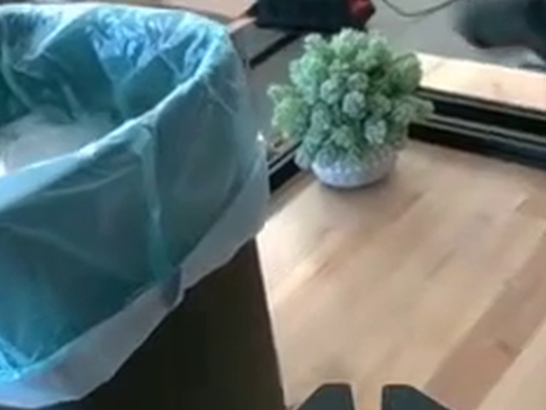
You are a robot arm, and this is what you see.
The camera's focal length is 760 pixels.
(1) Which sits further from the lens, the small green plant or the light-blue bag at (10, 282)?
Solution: the small green plant
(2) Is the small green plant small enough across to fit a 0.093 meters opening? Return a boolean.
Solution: false
